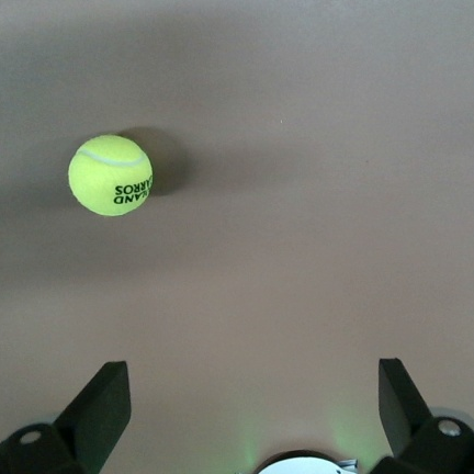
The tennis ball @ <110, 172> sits 9.4 inches from the gripper's fingertips.
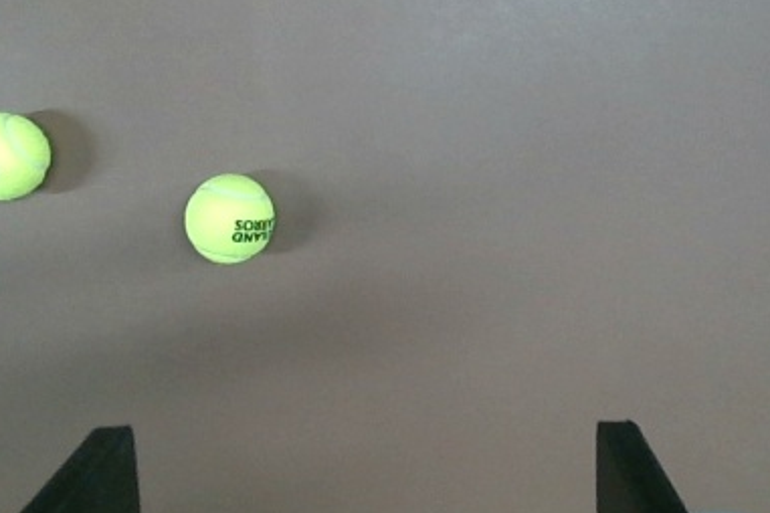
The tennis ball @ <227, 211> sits 17.5 inches from the gripper's fingertips.
